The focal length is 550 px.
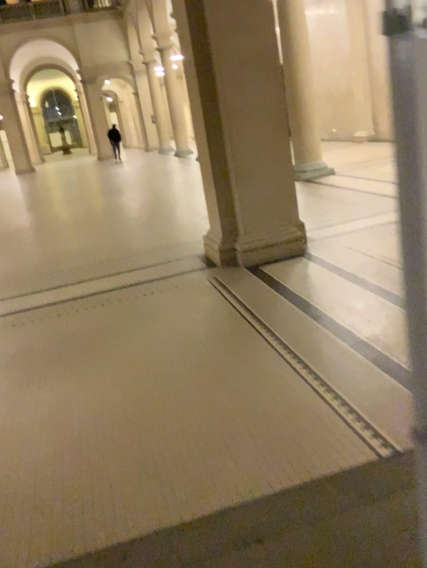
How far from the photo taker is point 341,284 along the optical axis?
466cm

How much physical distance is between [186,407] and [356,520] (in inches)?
48.3

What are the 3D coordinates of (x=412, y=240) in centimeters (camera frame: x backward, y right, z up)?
(-77, 28, 6)

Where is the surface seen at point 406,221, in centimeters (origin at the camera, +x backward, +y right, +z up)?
(-77, 27, 9)

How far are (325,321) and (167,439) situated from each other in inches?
63.4

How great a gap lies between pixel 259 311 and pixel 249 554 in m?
2.47

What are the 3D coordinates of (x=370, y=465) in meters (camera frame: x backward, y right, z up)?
(-2.43, 0.67, -0.78)

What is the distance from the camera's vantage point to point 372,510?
218 centimetres

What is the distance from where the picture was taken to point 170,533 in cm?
223

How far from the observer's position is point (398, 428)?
103 inches

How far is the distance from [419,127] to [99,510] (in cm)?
220

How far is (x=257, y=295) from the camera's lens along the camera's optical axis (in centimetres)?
480

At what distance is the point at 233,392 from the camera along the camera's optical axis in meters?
3.22

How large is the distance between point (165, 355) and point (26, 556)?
5.88 ft

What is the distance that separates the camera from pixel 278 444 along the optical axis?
105 inches

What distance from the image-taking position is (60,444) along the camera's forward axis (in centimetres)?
298

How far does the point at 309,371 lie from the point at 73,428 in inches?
54.7

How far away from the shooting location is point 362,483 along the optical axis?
2.33m
